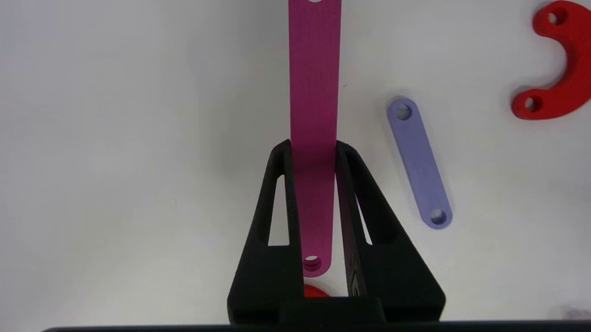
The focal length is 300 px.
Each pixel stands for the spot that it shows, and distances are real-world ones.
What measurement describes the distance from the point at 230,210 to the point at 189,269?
0.055m

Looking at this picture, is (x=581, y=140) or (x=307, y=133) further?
(x=581, y=140)

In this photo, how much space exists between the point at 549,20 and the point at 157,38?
248mm

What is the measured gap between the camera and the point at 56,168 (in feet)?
0.718

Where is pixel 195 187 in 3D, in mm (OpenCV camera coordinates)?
(-68, 17, 209)

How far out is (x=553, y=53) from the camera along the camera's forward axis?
0.180 metres

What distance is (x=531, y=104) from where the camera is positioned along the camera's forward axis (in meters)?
0.182

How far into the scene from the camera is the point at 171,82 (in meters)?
0.203

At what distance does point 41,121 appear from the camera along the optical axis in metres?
0.217

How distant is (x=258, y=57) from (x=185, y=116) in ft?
0.212

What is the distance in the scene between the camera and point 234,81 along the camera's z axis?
0.653 ft

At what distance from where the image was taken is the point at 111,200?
8.53 inches

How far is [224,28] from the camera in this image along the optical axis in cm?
19.6

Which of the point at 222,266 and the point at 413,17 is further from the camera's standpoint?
the point at 222,266

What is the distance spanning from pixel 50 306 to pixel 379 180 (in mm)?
270

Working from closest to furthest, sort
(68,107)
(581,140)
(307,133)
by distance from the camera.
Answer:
(307,133) < (581,140) < (68,107)

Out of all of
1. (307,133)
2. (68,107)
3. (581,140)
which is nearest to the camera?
(307,133)

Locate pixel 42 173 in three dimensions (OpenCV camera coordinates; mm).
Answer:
(-187, 7, 221)

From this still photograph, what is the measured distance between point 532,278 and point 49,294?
35.2cm

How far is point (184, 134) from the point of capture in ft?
0.675

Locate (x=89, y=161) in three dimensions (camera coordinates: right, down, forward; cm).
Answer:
(-14.8, -0.2, 21.5)

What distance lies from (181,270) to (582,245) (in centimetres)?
27.1
